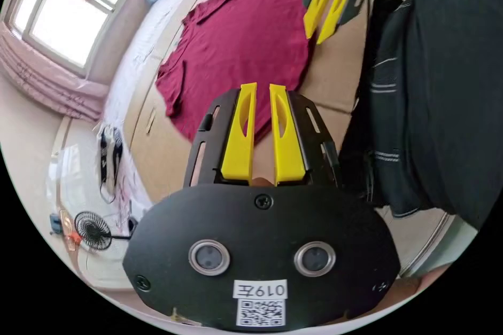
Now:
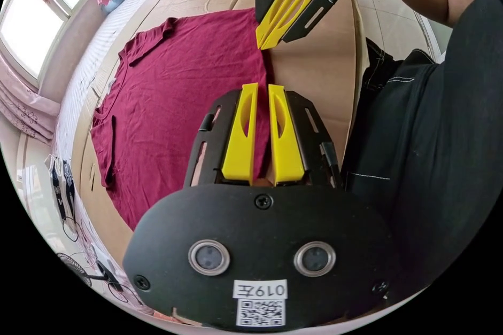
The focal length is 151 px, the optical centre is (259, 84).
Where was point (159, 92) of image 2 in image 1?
[229, 31]
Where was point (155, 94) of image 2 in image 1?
[226, 32]
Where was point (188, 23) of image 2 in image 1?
out of view
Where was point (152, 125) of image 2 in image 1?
[225, 51]
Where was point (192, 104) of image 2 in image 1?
[259, 30]
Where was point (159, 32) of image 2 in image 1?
out of view
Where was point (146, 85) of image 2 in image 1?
[216, 30]
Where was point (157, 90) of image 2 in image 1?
[228, 30]
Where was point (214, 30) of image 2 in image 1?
out of view
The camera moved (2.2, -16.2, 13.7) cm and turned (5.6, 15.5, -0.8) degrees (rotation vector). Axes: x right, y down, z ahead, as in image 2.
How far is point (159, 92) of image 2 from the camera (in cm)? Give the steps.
In image 1: (229, 31)
Lens distortion: too large to triangulate
Depth ≈ 33.6 cm
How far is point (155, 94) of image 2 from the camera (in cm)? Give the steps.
In image 1: (226, 32)
Lens distortion: too large to triangulate
Depth ≈ 33.7 cm
